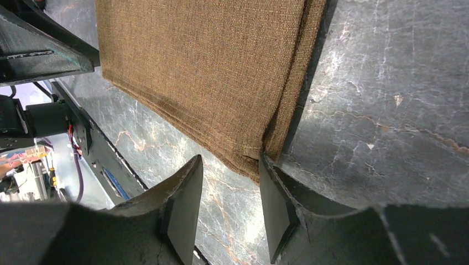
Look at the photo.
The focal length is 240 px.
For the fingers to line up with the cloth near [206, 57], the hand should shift 1.8 cm to the left.
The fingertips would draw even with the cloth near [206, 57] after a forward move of 6.7 cm.
